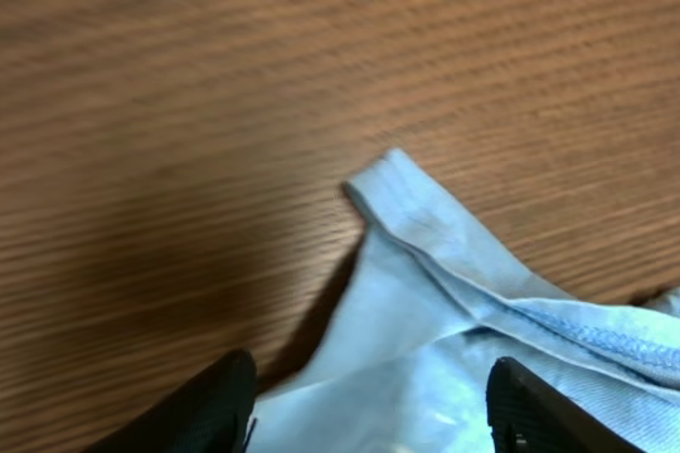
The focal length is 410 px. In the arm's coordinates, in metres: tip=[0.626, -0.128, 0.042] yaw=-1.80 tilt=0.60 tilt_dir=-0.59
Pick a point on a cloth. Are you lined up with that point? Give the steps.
Cloth: pixel (664, 366)
Where the gripper would land, going straight down: (343, 342)
Error right in the image ≈ 0.126 m
Error up in the image ≈ -0.014 m
Image right, in the arm's axes = (cos(yaw), sin(yaw)) = (cos(-1.80), sin(-1.80)) = (-0.227, -0.974)
Image up, in the arm's axes = (-sin(yaw), cos(yaw)) = (0.974, -0.227)
Move = error right × image right + error up × image up = 0.126 × (-0.227, -0.974) + (-0.014) × (0.974, -0.227) = (-0.042, -0.120) m
New position = tip + move = (0.626, -0.128) + (-0.042, -0.120) = (0.584, -0.248) m
Distance to move = √((-0.042)² + (-0.120)²) = 0.127 m
Lined up (within 0.02 m)? 0.127 ≥ 0.02, so no
